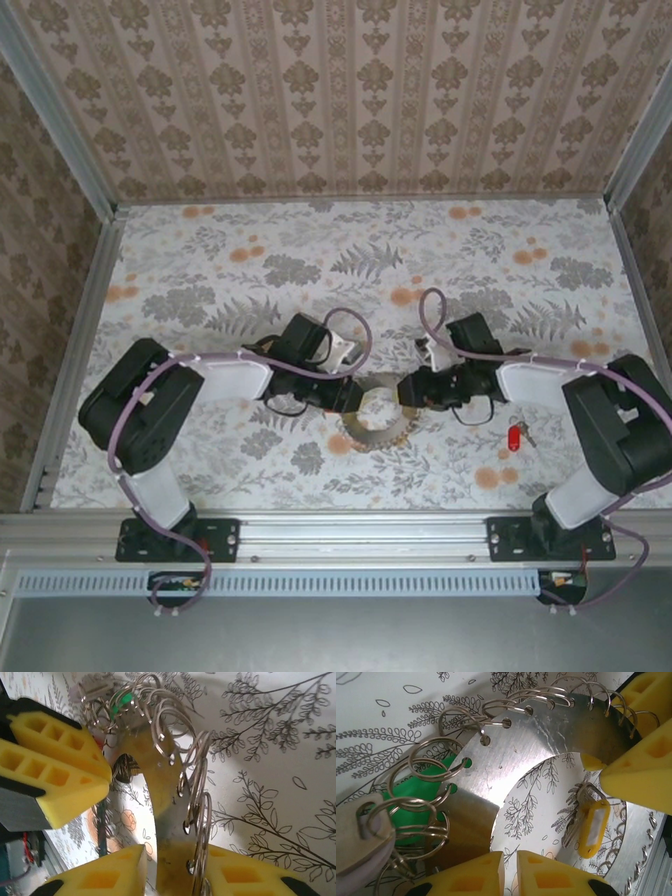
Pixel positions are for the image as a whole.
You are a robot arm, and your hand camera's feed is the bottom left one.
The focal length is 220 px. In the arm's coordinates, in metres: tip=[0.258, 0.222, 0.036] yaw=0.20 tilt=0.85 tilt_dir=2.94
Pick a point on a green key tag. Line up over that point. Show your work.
Green key tag: pixel (123, 700)
Where the gripper would land: (170, 853)
Error right in the picture ≈ -0.054 m
Error up in the picture ≈ 0.071 m
Picture right, in the arm's axes = (cos(yaw), sin(yaw)) = (cos(0.20), sin(0.20)) = (0.980, 0.199)
Picture up, in the arm's axes = (-sin(yaw), cos(yaw)) = (-0.199, 0.980)
Move = error right × picture right + error up × picture up = -0.054 × (0.980, 0.199) + 0.071 × (-0.199, 0.980) = (-0.067, 0.059) m
Target = tip + move = (0.258, 0.222) + (-0.067, 0.059) = (0.191, 0.281) m
Distance to move = √((-0.067)² + 0.059²) = 0.089 m
Lined up already (within 0.02 m)? 0.089 ≥ 0.02, so no
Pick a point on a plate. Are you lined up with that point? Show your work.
Plate: pixel (166, 775)
Where the gripper would land: (170, 853)
Error right in the picture ≈ -0.001 m
Error up in the picture ≈ 0.034 m
Picture right, in the arm's axes = (cos(yaw), sin(yaw)) = (cos(0.20), sin(0.20)) = (0.980, 0.199)
Picture up, in the arm's axes = (-sin(yaw), cos(yaw)) = (-0.199, 0.980)
Move = error right × picture right + error up × picture up = -0.001 × (0.980, 0.199) + 0.034 × (-0.199, 0.980) = (-0.008, 0.033) m
Target = tip + move = (0.258, 0.222) + (-0.008, 0.033) = (0.250, 0.255) m
Distance to move = √((-0.008)² + 0.033²) = 0.034 m
Lined up (within 0.02 m)? 0.034 ≥ 0.02, so no
